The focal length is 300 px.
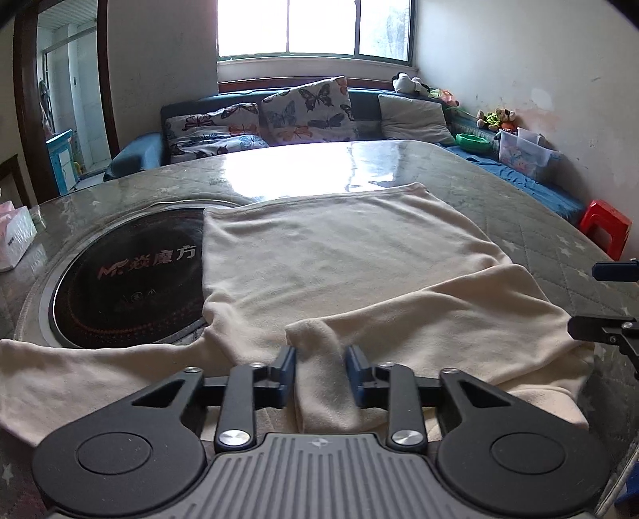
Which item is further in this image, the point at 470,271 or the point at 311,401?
the point at 470,271

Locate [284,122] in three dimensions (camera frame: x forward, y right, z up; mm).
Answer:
(1694, -232, 1016)

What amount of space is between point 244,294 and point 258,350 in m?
0.060

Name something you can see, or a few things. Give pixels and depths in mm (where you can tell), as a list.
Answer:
- red stool (605, 226)
- cream long-sleeved garment (344, 256): 250 mm
- black inset hotplate (128, 276): 240 mm

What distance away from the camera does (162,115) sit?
148.7 centimetres

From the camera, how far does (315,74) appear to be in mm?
2204

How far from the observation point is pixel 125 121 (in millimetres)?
1459

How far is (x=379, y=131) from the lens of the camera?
78.65 inches

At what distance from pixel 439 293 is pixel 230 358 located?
0.145 metres

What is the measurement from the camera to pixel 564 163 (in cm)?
138.2

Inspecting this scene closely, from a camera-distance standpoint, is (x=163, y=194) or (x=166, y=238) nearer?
(x=166, y=238)

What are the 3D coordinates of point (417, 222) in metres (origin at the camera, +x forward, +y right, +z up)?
(0.300, 0.102, 0.063)

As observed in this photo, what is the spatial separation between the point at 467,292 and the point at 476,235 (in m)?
0.109

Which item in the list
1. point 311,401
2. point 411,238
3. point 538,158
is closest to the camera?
point 311,401

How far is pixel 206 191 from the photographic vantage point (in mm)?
377

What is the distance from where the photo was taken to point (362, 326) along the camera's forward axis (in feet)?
0.577

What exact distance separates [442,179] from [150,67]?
1.992 metres

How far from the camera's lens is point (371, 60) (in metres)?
2.274
